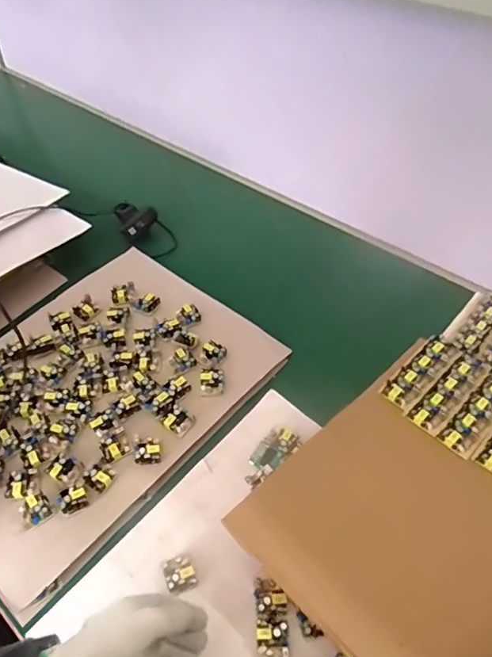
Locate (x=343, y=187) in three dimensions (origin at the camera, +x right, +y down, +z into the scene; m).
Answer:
(0.390, -0.564, 2.076)

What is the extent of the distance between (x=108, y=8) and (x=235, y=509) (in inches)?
57.22

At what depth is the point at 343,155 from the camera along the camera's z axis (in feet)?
6.63

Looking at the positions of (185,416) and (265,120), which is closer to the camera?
(185,416)

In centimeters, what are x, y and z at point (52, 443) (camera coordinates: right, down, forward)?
(-25.2, 15.0, 59.9)

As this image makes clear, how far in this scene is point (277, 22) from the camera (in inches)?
66.75

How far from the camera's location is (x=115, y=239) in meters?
0.88

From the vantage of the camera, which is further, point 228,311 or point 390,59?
point 390,59

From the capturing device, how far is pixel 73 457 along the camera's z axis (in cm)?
58.6

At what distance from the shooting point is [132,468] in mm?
583

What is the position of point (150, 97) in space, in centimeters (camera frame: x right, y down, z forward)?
(-34.3, -80.5, 177.7)

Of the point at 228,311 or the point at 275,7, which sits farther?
the point at 275,7

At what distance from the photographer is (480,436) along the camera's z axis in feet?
1.99

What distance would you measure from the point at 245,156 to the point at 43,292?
1432 millimetres

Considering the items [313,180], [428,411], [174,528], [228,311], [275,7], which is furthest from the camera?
[313,180]

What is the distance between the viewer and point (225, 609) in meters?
0.49

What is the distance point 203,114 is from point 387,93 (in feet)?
2.18

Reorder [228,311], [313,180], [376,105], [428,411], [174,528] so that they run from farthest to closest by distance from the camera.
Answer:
[313,180]
[376,105]
[228,311]
[428,411]
[174,528]

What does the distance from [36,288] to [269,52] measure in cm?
135.6

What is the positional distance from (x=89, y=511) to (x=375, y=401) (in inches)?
15.21

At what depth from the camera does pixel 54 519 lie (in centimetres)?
53.9

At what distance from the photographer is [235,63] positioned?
1.75 m

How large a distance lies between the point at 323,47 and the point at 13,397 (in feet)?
5.46
